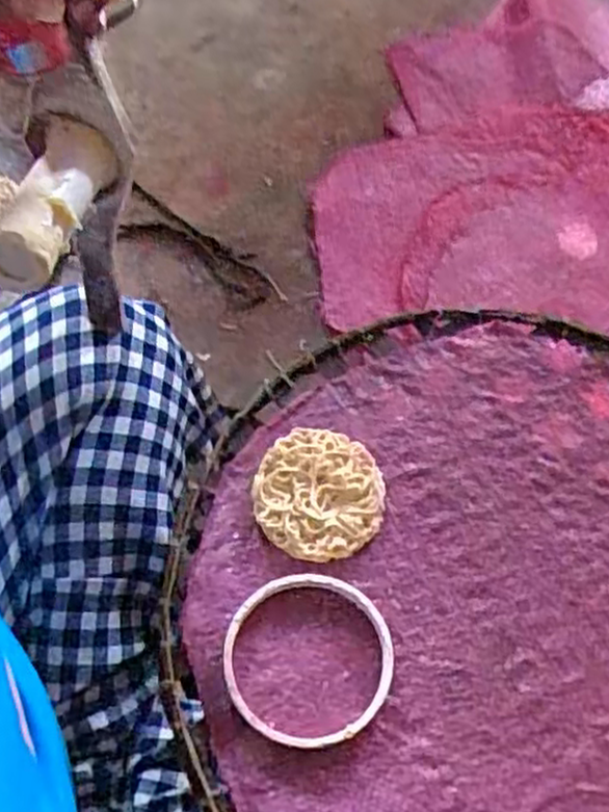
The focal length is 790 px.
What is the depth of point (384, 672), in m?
0.412
